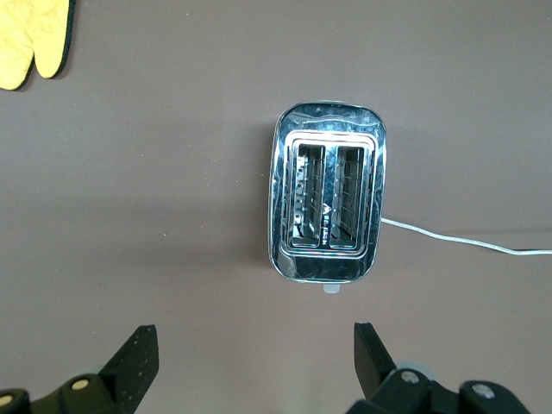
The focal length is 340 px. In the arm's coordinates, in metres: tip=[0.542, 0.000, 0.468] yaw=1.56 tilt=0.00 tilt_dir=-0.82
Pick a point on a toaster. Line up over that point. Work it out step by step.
Toaster: pixel (328, 203)
Going straight down, the gripper lands at: (268, 226)
Error right in the picture: about 0.081 m
Error up in the picture: about 0.031 m
Picture right, in the arm's axes = (cos(yaw), sin(yaw)) = (cos(1.56), sin(1.56)) = (0.011, 1.000)
Picture up, in the arm's axes = (-sin(yaw), cos(yaw)) = (-1.000, 0.011)
Move = error right * picture right + error up * picture up = 0.081 * (0.011, 1.000) + 0.031 * (-1.000, 0.011) = (-0.030, 0.081) m
Target = tip + move = (0.542, 0.000) + (-0.030, 0.081) = (0.512, 0.081) m
Distance to move = sqrt((-0.030)^2 + 0.081^2) = 0.086 m
Lined up to begin with (within 0.02 m)? 0.086 >= 0.02, so no
